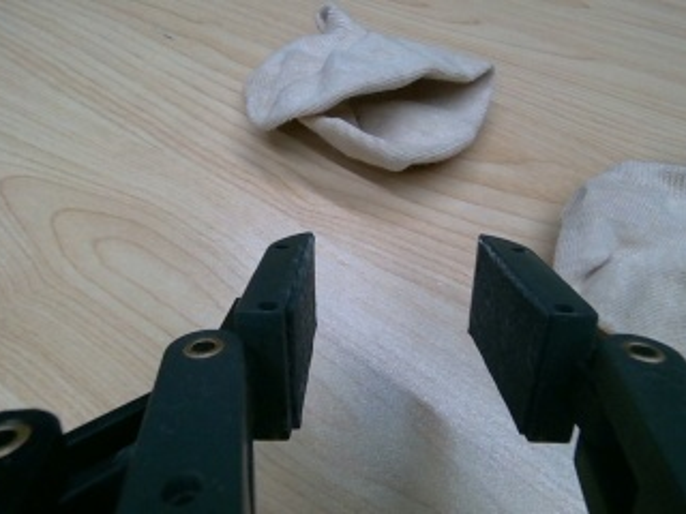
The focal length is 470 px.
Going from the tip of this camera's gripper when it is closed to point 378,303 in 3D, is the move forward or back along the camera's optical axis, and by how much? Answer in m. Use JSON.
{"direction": "forward", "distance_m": 0.030}

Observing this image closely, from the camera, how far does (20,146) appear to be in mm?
183

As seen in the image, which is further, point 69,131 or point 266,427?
point 69,131

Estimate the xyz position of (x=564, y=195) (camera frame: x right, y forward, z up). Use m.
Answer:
(0.084, 0.174, 0.023)

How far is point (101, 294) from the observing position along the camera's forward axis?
0.468ft

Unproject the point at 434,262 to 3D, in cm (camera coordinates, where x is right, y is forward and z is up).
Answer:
(3.0, 15.2, -0.2)

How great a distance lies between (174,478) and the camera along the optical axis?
4.7cm

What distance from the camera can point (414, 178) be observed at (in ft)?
0.580

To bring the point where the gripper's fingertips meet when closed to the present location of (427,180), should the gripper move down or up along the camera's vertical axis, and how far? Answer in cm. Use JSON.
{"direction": "up", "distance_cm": 3.5}

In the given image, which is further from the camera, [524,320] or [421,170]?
[421,170]

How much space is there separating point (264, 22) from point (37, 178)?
0.467 feet

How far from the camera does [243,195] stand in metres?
0.169

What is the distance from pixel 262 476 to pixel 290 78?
14.7 centimetres

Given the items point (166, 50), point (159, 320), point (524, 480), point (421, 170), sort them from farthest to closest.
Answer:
point (166, 50), point (421, 170), point (159, 320), point (524, 480)

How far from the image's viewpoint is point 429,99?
0.193 meters

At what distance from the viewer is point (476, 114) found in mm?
189

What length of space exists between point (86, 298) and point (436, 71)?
14.4 centimetres

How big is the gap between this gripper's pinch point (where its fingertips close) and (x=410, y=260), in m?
0.042

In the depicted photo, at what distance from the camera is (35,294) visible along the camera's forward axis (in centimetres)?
14.2

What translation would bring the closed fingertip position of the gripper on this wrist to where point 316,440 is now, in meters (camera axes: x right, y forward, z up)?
(-0.019, 0.005, -0.040)

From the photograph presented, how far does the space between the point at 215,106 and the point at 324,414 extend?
0.143 m

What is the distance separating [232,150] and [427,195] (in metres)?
0.078

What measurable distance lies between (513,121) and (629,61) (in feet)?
0.313

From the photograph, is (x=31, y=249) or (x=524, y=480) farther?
(x=31, y=249)

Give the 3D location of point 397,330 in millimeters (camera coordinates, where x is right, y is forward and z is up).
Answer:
(16, 136, -22)

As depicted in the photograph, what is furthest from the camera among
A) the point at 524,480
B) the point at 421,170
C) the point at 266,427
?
the point at 421,170

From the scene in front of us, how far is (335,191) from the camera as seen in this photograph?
0.562ft
